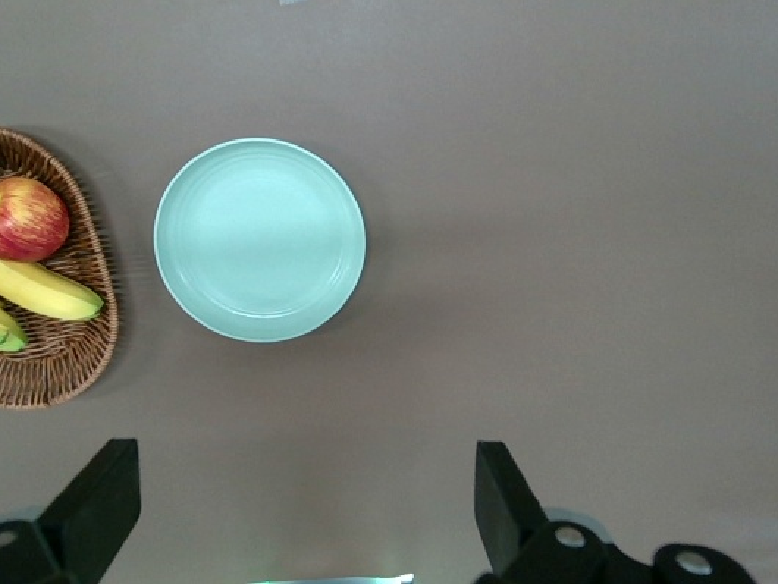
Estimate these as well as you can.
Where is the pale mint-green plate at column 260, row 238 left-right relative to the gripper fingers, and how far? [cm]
Close to 7.3cm left.
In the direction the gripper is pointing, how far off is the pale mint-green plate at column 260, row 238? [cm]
39.5cm along the approach axis.
